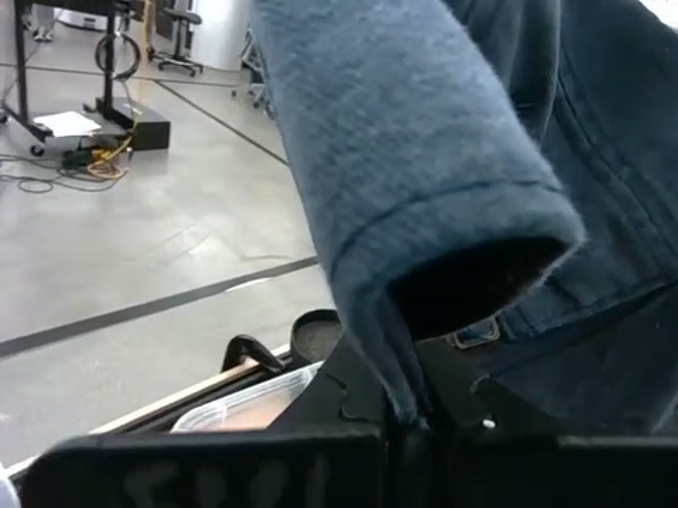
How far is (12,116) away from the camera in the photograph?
294.6 centimetres

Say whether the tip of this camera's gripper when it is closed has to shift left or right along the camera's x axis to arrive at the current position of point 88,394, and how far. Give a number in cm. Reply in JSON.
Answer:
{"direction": "left", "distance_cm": 82.6}

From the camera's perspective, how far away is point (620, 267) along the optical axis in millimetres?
152

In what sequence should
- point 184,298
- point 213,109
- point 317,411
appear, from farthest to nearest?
point 213,109 > point 184,298 > point 317,411

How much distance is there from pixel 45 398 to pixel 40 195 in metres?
1.437

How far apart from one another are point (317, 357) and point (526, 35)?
1.443 ft

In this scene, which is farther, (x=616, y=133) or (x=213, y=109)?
(x=213, y=109)

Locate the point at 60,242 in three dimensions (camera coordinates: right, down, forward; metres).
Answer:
(-1.305, -0.056, 2.168)

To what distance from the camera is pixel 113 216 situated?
2492mm

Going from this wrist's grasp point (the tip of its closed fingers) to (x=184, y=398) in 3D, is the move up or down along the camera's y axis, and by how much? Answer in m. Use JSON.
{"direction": "down", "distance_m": 0.143}

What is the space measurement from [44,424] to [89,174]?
1.870 m

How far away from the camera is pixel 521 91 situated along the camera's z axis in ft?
0.492

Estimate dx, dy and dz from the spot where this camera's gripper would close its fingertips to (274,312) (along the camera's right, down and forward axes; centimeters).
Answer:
(-31.1, 25.4, 203.9)

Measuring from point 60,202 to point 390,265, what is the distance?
2833 millimetres

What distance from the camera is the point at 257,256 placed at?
2.564 m

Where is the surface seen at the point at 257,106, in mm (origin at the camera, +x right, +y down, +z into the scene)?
(-910, -1664, 5193)

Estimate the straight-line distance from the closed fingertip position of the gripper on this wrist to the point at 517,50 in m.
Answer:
0.104

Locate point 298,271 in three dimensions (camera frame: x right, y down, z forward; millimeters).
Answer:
(-219, 97, 2532)

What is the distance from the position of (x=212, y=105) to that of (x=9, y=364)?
12.407 feet

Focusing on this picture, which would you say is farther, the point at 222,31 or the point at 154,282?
the point at 222,31

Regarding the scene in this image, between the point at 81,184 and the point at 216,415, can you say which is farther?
the point at 81,184

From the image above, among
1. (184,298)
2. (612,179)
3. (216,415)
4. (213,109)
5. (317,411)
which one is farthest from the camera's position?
(213,109)

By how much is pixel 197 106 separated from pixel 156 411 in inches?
180.56

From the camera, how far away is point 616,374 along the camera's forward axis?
15.8 cm

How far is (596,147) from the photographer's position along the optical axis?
154 mm

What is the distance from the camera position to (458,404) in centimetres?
6.5

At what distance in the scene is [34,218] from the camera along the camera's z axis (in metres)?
2.276
